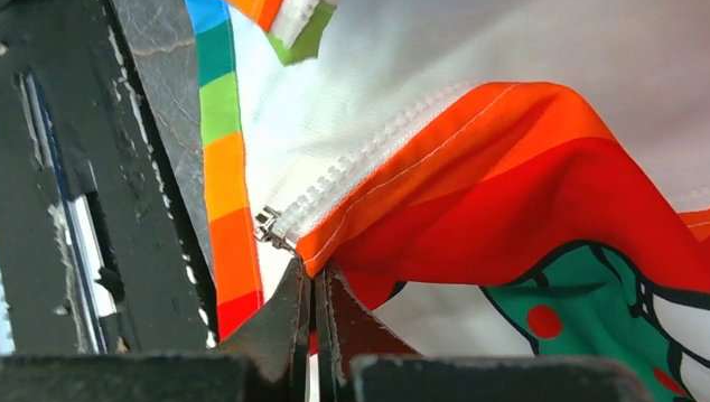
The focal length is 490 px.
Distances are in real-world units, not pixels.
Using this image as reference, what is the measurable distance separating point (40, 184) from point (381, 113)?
19.9 cm

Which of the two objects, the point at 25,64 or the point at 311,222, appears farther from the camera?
the point at 25,64

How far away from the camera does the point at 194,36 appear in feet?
0.84

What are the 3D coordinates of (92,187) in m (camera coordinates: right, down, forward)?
(-0.143, -0.007, 0.253)

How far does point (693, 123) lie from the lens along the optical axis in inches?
6.80

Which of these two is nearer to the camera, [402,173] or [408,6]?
[402,173]

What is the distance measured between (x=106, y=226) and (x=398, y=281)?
0.17 metres

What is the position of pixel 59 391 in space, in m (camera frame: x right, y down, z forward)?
(-0.020, 0.013, 0.031)

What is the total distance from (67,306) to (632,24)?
0.28 m

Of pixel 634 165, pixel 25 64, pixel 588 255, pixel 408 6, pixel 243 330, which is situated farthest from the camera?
pixel 25 64

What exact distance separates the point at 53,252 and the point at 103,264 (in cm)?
3.5

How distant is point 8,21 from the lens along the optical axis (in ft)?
1.01

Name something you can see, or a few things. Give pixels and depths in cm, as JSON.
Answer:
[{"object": "metal zipper slider", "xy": [270, 230], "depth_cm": 13.1}]

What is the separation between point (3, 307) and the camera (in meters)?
0.25

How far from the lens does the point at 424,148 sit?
0.396 feet

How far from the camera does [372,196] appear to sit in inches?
4.86

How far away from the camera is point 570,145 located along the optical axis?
121 millimetres

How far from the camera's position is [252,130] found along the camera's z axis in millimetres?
227
